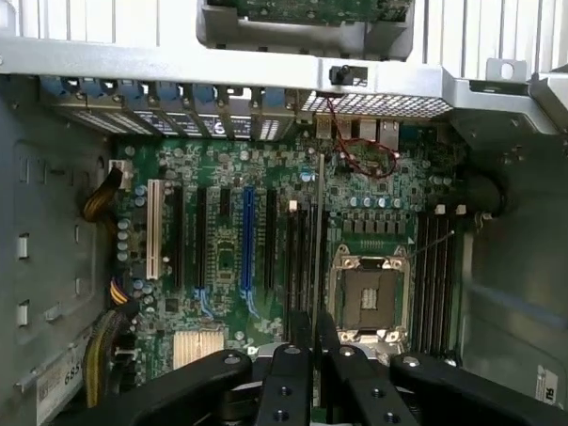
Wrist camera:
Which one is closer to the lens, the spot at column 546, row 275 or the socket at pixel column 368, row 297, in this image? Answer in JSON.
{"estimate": "spot at column 546, row 275"}
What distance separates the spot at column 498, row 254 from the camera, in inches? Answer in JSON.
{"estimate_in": 12.4}
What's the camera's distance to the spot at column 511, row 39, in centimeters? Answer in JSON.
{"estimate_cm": 37.8}
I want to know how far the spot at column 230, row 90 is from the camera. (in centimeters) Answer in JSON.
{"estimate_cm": 21.6}
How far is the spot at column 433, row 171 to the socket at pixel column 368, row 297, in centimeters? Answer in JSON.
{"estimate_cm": 13.5}
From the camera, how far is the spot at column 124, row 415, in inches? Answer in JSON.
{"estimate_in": 3.0}
